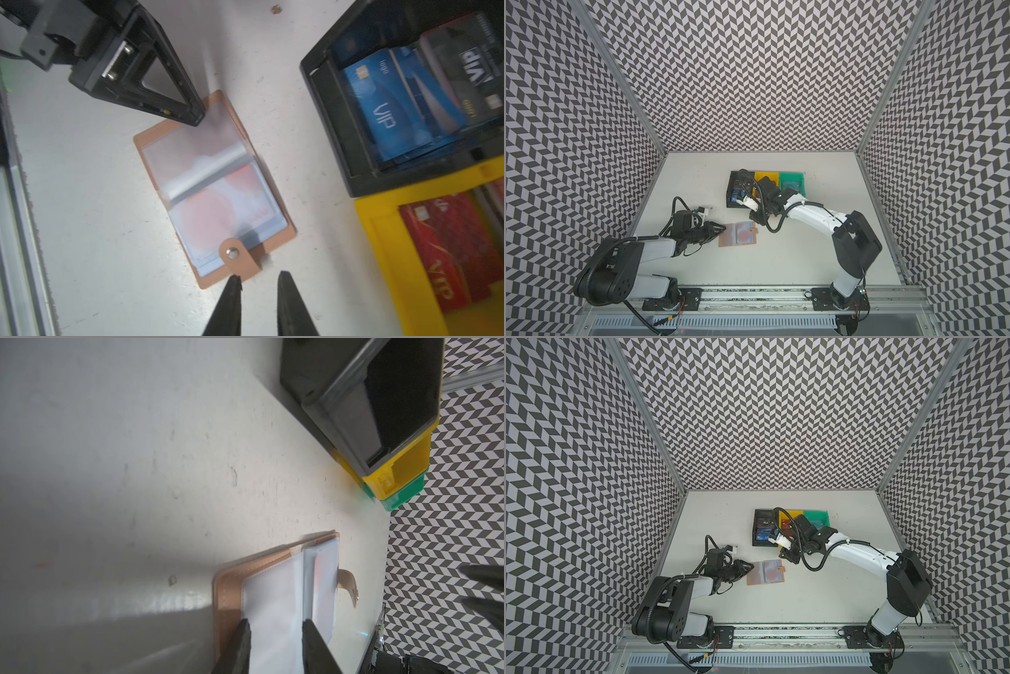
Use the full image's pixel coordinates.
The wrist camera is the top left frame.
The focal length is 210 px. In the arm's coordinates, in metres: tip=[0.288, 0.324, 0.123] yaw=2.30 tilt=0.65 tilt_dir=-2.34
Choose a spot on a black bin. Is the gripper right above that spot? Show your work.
Black bin: at (329, 120)
Going straight down, the gripper lands at: (252, 247)
Offset right in the picture: about 0.062 m
Offset up in the picture: about 0.100 m
Picture right, in the arm's axes = (cos(yaw), sin(yaw)) = (cos(2.30), sin(2.30)) = (-0.666, 0.746)
Picture up, in the arm's axes = (-sin(yaw), cos(yaw)) = (-0.746, -0.666)
Move = offset right * picture right + offset up * picture up = 0.062 * (-0.666, 0.746) + 0.100 * (-0.746, -0.666) = (-0.116, -0.020) m
New position = tip + move = (0.288, 0.324) + (-0.116, -0.020) = (0.172, 0.304) m
Distance to move = sqrt((-0.116)^2 + (-0.020)^2) = 0.118 m
Lined up (within 0.02 m)? 0.118 >= 0.02, so no
